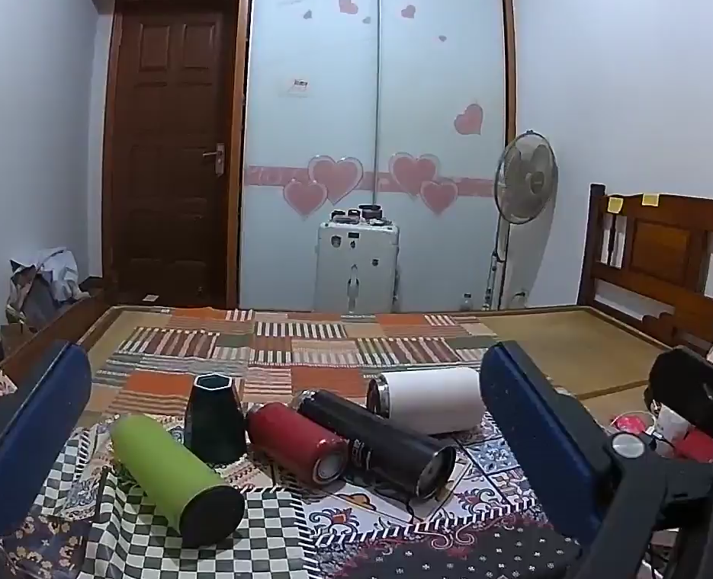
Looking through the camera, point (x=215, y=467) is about 0.48 m away.
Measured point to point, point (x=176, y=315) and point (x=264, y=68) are 1.41 m apart.
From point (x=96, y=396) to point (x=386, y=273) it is 1.45 m.
